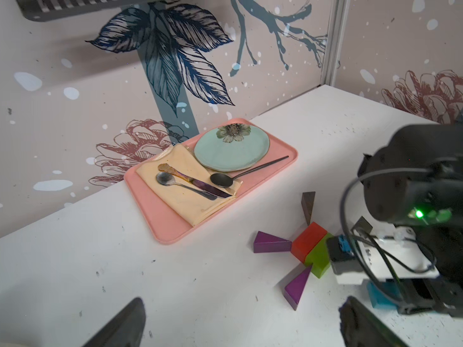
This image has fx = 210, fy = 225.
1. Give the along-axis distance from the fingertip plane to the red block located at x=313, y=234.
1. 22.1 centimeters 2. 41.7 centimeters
1.
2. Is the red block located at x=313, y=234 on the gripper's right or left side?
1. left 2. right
2.
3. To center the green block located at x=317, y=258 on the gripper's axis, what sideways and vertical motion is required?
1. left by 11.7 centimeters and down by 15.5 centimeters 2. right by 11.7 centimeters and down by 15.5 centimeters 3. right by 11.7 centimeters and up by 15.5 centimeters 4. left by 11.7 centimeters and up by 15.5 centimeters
2.
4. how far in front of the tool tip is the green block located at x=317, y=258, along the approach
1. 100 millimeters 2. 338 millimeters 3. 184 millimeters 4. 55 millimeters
3.
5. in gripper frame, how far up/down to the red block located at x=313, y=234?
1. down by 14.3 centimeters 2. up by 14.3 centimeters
1.
